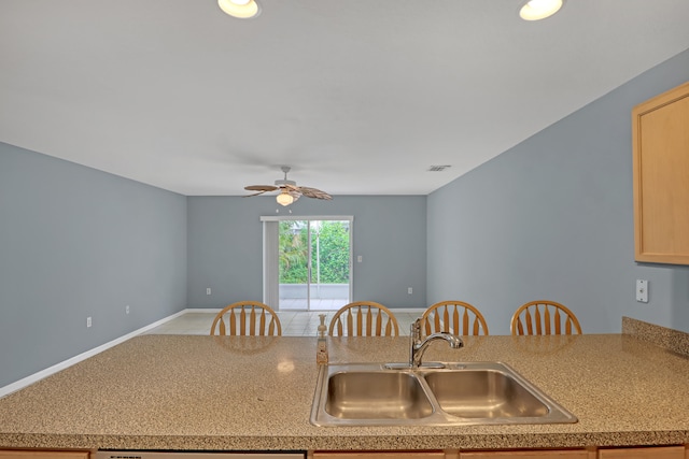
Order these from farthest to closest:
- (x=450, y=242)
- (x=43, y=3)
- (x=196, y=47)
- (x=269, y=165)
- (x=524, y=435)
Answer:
(x=450, y=242) > (x=269, y=165) > (x=196, y=47) > (x=43, y=3) > (x=524, y=435)

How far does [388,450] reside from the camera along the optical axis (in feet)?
3.37

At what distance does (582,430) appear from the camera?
1.01 meters

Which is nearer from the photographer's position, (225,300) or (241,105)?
(241,105)

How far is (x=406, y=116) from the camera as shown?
274 centimetres

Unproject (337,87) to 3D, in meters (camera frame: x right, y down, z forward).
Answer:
(-0.04, -0.89, 2.21)

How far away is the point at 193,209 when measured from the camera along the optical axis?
7457 millimetres

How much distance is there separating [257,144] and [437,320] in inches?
94.9

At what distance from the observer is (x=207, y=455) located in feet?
3.32

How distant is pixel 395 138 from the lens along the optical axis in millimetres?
3312

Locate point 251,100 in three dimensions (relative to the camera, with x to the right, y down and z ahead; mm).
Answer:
(-634, -879, 2412)

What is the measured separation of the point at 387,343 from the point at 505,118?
2.03 metres

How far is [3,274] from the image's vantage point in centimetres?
340

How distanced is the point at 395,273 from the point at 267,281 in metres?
2.69

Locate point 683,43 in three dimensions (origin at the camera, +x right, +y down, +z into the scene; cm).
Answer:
(167, -92, 175)

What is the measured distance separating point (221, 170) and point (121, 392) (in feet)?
12.6

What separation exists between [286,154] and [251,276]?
164 inches

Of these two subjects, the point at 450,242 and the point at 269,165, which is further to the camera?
the point at 450,242

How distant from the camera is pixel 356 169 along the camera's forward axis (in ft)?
15.5

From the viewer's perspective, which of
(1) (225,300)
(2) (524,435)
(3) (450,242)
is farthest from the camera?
(1) (225,300)

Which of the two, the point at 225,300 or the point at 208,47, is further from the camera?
the point at 225,300

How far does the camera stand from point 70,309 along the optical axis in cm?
426

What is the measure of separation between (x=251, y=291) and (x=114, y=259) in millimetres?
2755
